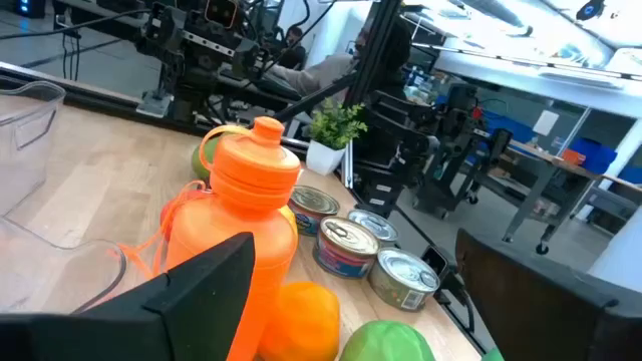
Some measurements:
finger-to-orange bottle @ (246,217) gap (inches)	3
